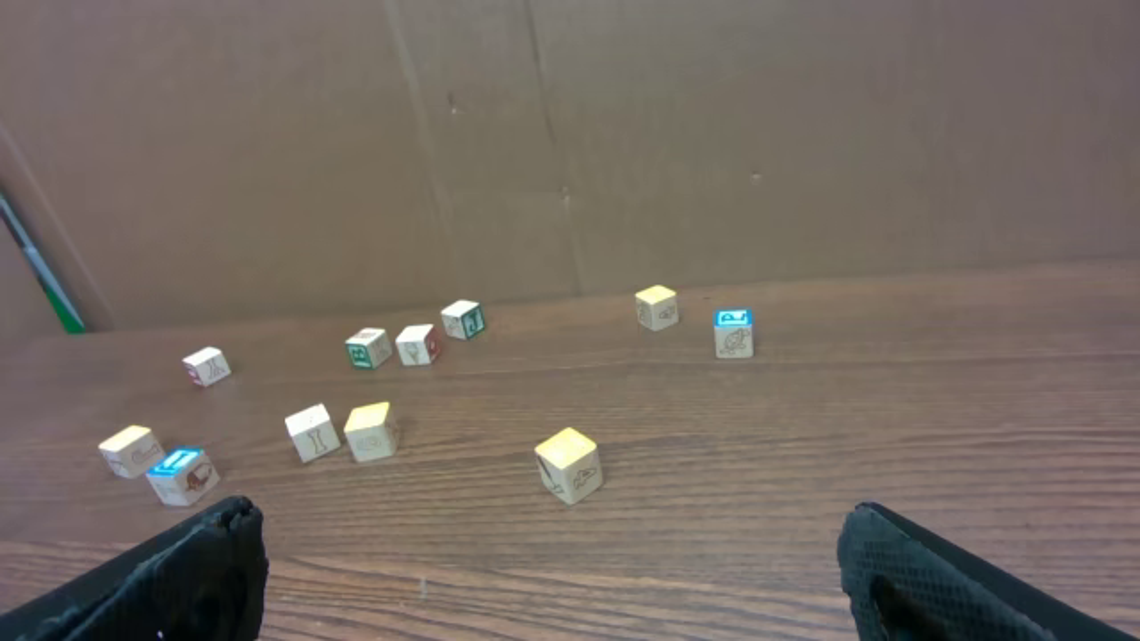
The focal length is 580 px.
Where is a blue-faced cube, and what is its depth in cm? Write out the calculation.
Position in the image: (184, 478)
Endpoints: (166, 455), (200, 497)
Apparent span = √((200 - 166)² + (497 - 455)²) = 54 px
True span ≈ 4.0 cm
Distance = focal length · true span / apparent span = 580 · 4.0 / 54 = 43.0 cm
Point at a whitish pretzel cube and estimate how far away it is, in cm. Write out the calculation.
Position in the image: (567, 451)
Endpoints: (552, 436), (587, 494)
Apparent span = √((587 - 552)² + (494 - 436)²) = 68 px
True span ≈ 4.2 cm
Distance = focal length · true span / apparent span = 580 · 4.2 / 68 = 35.8 cm
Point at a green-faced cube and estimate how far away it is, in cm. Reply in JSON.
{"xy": [465, 323], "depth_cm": 59.1}
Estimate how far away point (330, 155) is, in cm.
65.2
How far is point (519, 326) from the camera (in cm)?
60.4
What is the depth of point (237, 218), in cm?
73.4
